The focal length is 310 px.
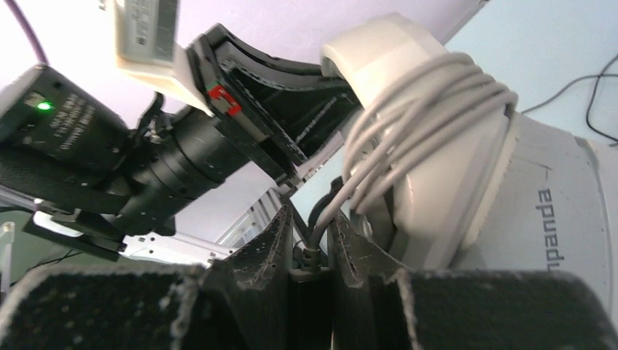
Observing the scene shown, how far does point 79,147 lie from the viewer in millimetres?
172

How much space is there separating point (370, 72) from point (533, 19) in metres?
0.66

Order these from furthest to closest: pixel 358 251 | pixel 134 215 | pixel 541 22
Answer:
pixel 541 22
pixel 134 215
pixel 358 251

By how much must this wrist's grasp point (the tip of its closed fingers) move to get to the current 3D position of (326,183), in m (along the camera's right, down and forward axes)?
(0.035, 0.000, 0.555)

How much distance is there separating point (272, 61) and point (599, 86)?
531mm

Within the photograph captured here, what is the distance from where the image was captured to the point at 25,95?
151 mm

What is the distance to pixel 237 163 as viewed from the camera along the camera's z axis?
20.8cm

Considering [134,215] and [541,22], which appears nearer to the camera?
[134,215]

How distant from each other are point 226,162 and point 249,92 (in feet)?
0.17

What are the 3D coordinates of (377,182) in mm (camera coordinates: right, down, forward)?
(26, 3, 125)

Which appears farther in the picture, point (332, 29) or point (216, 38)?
point (332, 29)

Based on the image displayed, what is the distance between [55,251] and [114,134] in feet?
1.51

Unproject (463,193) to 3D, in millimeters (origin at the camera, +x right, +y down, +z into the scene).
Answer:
(58, 7, 120)

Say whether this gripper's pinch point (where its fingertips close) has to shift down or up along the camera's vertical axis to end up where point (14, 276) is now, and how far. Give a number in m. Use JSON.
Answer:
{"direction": "down", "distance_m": 0.143}

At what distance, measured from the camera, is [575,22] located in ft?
1.78

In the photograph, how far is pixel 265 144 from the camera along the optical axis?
200 millimetres

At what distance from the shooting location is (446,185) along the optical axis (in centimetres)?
12.0

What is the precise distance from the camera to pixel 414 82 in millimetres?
127

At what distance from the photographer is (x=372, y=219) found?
13.0cm

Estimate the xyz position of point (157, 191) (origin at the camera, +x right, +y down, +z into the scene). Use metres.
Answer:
(-0.100, 0.010, 0.203)

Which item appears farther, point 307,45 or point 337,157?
point 337,157

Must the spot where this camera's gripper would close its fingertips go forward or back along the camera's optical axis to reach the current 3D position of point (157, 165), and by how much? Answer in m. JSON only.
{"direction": "forward", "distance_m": 0.049}

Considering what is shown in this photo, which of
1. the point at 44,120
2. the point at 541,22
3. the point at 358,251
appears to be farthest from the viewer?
the point at 541,22

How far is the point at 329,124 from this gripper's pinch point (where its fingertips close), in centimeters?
9.8

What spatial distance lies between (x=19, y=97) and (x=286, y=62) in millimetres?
145

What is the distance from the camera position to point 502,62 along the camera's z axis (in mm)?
590

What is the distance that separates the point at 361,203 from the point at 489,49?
2.154 ft
